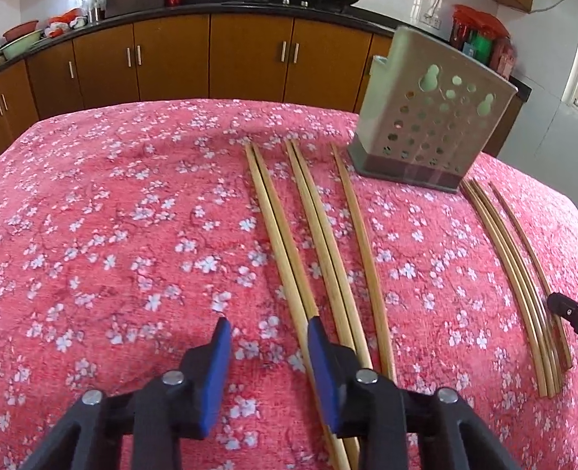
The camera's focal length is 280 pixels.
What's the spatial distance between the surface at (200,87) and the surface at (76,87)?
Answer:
My estimate is 73.1 cm.
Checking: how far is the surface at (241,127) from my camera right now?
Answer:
Depth: 26.4 cm.
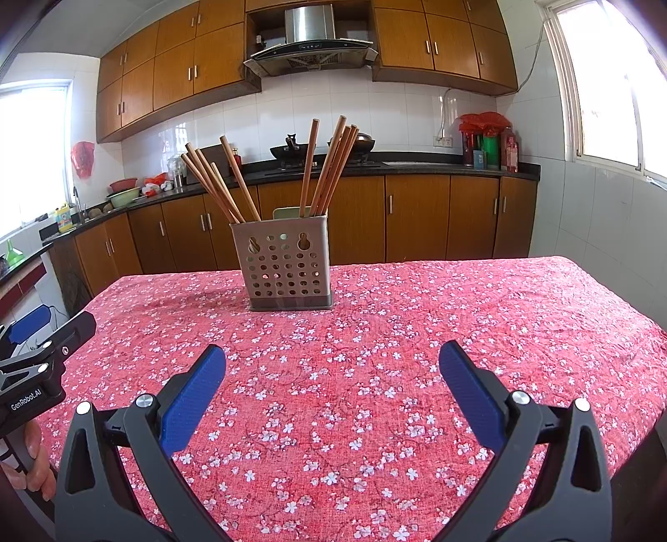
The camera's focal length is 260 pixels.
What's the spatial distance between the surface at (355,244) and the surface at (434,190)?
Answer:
My estimate is 58.9 cm.
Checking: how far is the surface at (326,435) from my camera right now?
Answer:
Depth: 19.2 cm.
